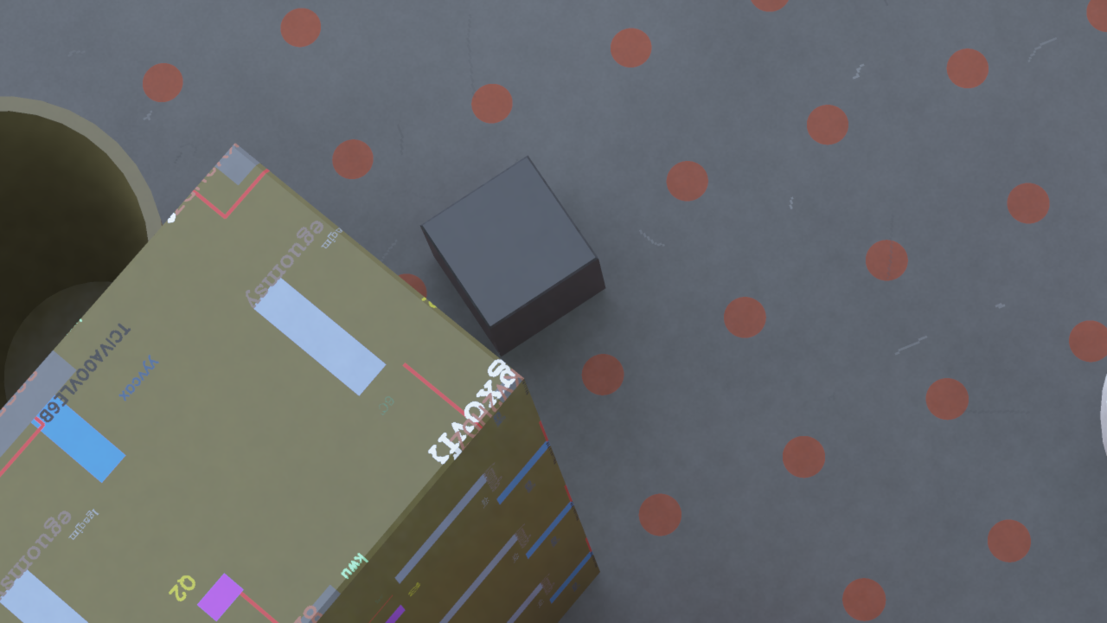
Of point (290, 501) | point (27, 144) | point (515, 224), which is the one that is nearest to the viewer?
point (290, 501)

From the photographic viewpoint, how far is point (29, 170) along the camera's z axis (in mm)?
659

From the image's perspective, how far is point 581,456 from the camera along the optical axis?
0.709 m

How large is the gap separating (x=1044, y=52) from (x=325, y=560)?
0.282 meters

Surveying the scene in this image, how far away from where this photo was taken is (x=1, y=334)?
71.4cm

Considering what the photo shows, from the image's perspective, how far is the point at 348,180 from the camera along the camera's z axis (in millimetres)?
728

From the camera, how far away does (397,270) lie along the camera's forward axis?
0.722 m

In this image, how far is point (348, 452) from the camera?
1.656ft

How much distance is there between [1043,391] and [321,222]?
24.2cm

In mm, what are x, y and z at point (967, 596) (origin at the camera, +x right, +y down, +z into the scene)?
(90, 62, 696)

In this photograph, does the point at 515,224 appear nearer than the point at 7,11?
Yes

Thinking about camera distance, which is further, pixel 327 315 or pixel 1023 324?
pixel 1023 324

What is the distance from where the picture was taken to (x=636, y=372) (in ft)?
2.339

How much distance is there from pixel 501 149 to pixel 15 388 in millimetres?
121

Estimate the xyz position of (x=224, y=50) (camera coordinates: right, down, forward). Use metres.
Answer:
(-0.075, -0.060, 0.737)

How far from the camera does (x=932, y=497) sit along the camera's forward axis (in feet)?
2.302

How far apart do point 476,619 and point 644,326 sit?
4.71 inches
